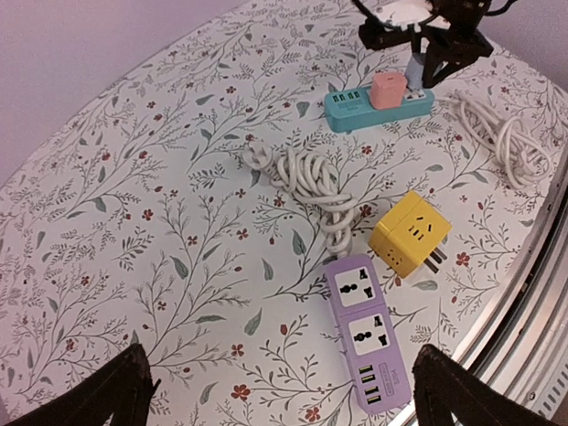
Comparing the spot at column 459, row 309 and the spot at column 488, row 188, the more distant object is the spot at column 488, row 188.
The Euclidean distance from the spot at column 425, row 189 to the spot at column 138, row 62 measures 57.5 centimetres.
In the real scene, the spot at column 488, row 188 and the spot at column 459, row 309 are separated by 16.9 centimetres, point to point.
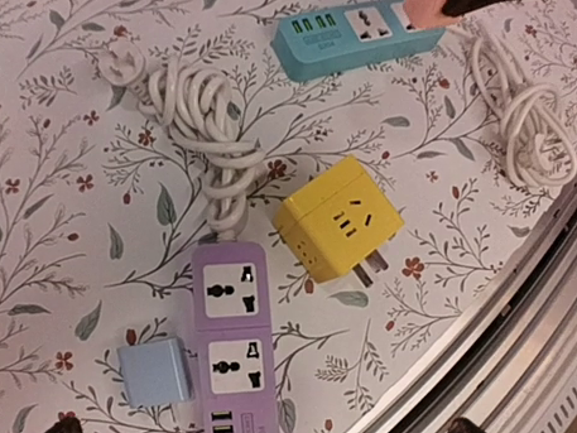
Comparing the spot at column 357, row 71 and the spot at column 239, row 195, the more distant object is the spot at column 357, row 71.
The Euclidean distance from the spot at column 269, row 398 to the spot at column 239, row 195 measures 13.6 centimetres.
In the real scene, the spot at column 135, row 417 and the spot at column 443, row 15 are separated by 34.8 centimetres, point to point.
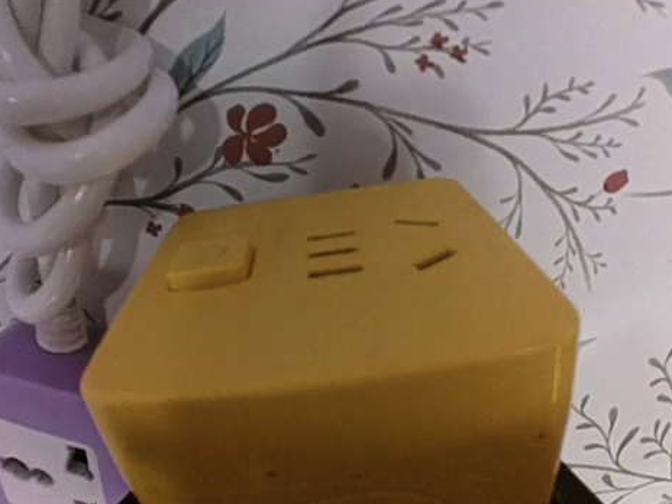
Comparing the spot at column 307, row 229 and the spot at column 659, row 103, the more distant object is the spot at column 659, row 103.
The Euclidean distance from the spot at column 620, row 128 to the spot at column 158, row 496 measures 12.5 centimetres.
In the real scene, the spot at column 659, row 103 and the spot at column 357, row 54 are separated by 8.1 centimetres, point to point.
